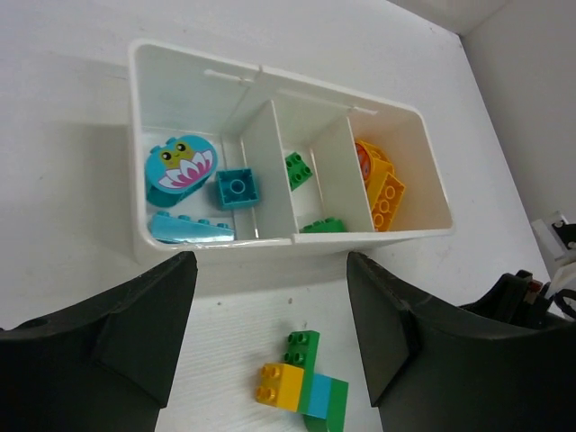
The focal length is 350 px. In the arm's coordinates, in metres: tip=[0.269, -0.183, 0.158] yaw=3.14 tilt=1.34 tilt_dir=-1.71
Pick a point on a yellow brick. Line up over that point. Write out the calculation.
Yellow brick: pixel (279, 389)
Going straight down, the gripper lands at: (179, 311)
Gap right in the image ~ 0.074 m
Gap up in the image ~ -0.056 m
Image right, in the arm's axes = (cos(yaw), sin(yaw)) = (cos(3.14), sin(3.14)) = (-1.000, 0.002)
Image up, in the arm's axes = (-sin(yaw), cos(yaw)) = (-0.002, -1.000)
Move = gap right * image right + gap up * image up = 0.074 * (-1.000, 0.002) + (-0.056) * (-0.002, -1.000) = (-0.074, 0.056) m
Target = tip + move = (0.269, -0.183) + (-0.074, 0.056) = (0.195, -0.127) m
Distance to move = sqrt((-0.074)**2 + 0.056**2) = 0.093 m
Already lined up (within 0.02 m)? 0.093 >= 0.02, so no
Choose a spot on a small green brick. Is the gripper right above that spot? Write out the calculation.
Small green brick: pixel (299, 171)
Going straight down, the gripper lands at: (179, 311)
Gap right in the image ~ 0.100 m
Gap up in the image ~ 0.146 m
Image right, in the arm's axes = (cos(yaw), sin(yaw)) = (cos(3.14), sin(3.14)) = (-1.000, 0.002)
Image up, in the arm's axes = (-sin(yaw), cos(yaw)) = (-0.002, -1.000)
Move = gap right * image right + gap up * image up = 0.100 * (-1.000, 0.002) + 0.146 * (-0.002, -1.000) = (-0.100, -0.146) m
Target = tip + move = (0.269, -0.183) + (-0.100, -0.146) = (0.169, -0.329) m
Distance to move = sqrt((-0.100)**2 + (-0.146)**2) = 0.177 m
Lined up (within 0.02 m)? 0.177 >= 0.02, so no
